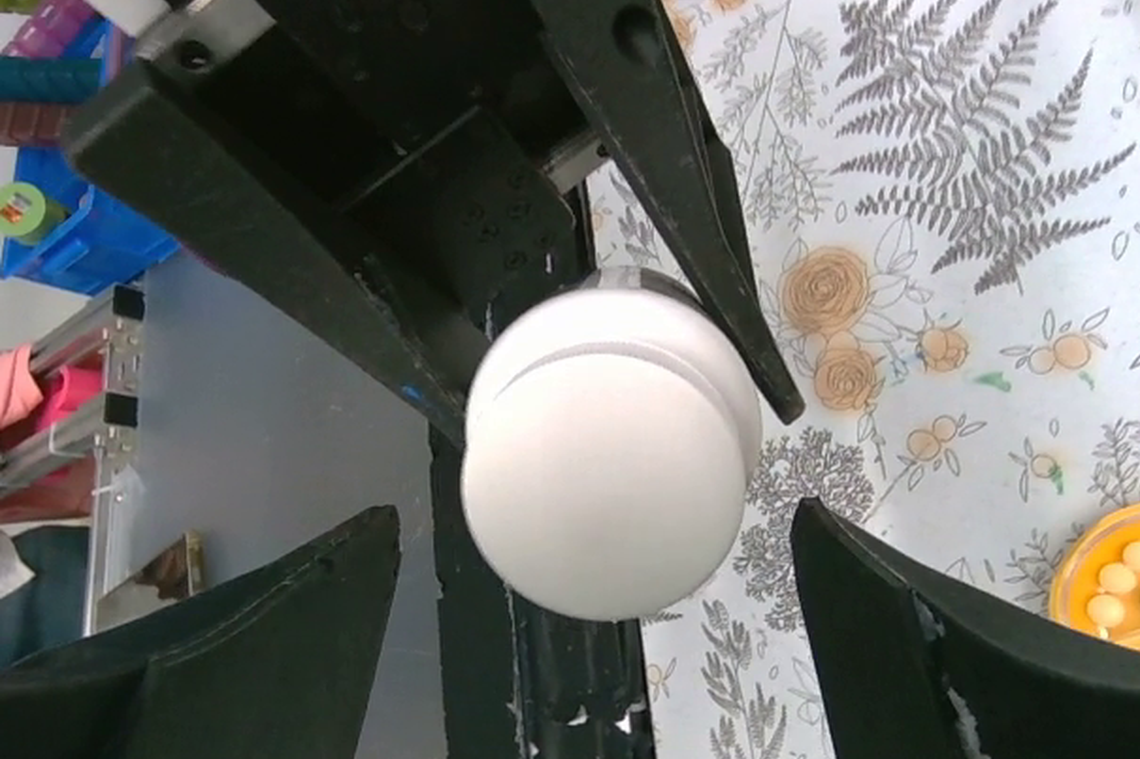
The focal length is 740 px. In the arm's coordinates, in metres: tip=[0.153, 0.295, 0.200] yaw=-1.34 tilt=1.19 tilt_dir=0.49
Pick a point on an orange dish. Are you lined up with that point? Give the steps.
Orange dish: pixel (1127, 586)
Where the gripper would land, going straight down: (851, 565)
Error right in the picture ≈ 0.092 m
Error up in the picture ≈ -0.010 m
Picture right, in the arm's axes = (cos(yaw), sin(yaw)) = (cos(-1.34), sin(-1.34)) = (0.229, -0.973)
Picture up, in the arm's axes = (-sin(yaw), cos(yaw)) = (0.973, 0.229)
Move = error right × picture right + error up × picture up = 0.092 × (0.229, -0.973) + (-0.010) × (0.973, 0.229) = (0.011, -0.092) m
New position = tip + move = (0.153, 0.295) + (0.011, -0.092) = (0.164, 0.203) m
Length of the move = √(0.011² + (-0.092)²) = 0.093 m
Lined up (within 0.02 m)? 0.093 ≥ 0.02, so no
